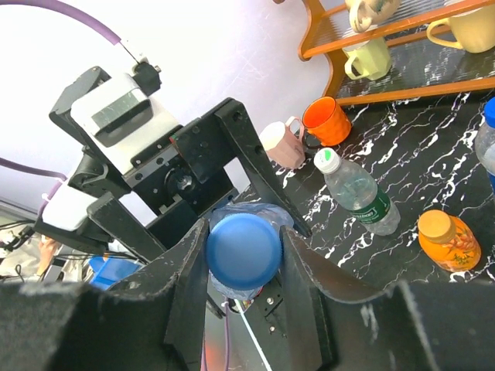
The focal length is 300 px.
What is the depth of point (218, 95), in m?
0.78
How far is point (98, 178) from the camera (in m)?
0.32
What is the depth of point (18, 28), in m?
0.57
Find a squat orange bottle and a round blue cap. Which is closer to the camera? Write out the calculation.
Squat orange bottle: at (447, 241), depth ~ 38.1 cm
Round blue cap: at (243, 243), depth ~ 12.3 cm
Compare the depths: 12.3 < 38.1
Answer: round blue cap
